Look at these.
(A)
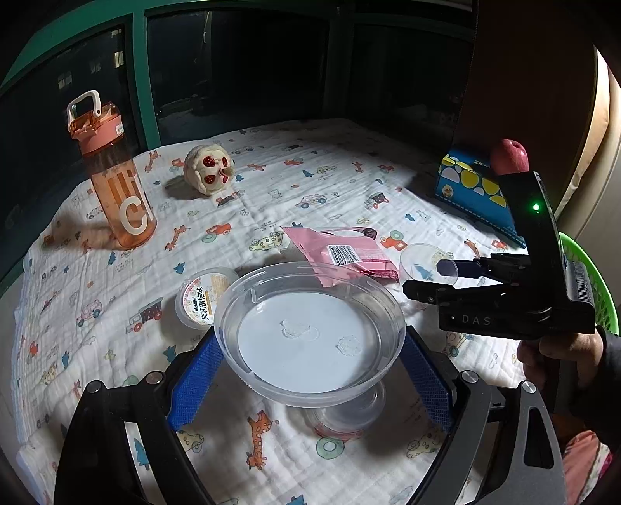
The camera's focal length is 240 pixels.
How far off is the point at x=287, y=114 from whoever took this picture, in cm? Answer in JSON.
{"answer_cm": 63.7}
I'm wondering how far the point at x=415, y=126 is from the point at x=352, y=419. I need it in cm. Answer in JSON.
{"answer_cm": 76.4}
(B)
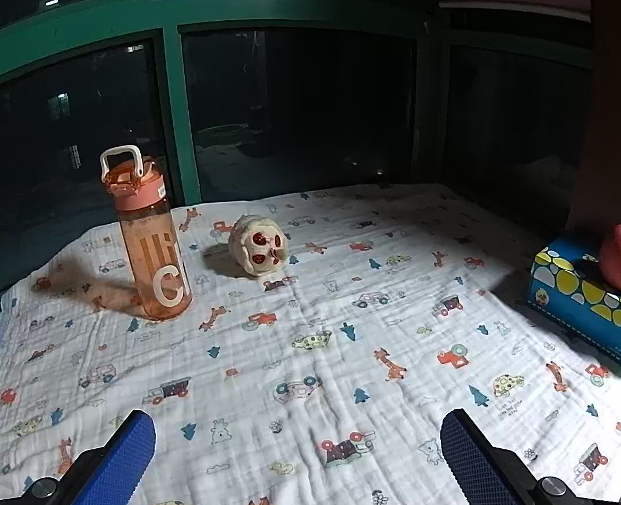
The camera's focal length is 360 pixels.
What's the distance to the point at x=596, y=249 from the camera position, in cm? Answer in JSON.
{"answer_cm": 44.0}
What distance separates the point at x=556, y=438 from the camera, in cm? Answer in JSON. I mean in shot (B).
{"answer_cm": 26.0}
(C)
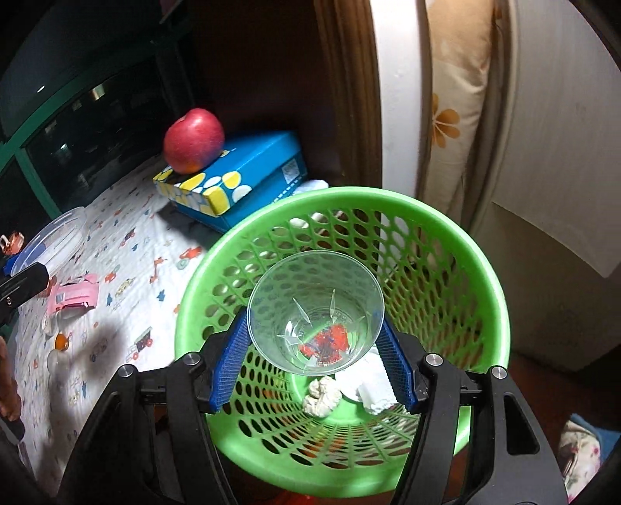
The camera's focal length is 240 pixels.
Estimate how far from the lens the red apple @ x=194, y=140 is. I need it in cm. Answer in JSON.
{"answer_cm": 24.7}
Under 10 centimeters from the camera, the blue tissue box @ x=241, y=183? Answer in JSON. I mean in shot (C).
{"answer": false}
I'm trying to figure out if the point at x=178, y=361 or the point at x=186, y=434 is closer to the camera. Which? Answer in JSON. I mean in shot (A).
{"answer": "point at x=178, y=361"}
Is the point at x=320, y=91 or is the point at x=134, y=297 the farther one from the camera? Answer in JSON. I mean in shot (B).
{"answer": "point at x=320, y=91"}
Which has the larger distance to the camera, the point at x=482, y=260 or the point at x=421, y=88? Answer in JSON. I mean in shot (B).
{"answer": "point at x=421, y=88"}
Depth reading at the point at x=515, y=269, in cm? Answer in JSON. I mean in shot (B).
{"answer_cm": 54.7}
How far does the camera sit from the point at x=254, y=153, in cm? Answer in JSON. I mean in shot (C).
{"answer_cm": 26.8}
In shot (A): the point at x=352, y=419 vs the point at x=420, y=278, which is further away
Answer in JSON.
{"answer": "point at x=420, y=278"}
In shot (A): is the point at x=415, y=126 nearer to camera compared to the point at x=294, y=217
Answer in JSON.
{"answer": false}
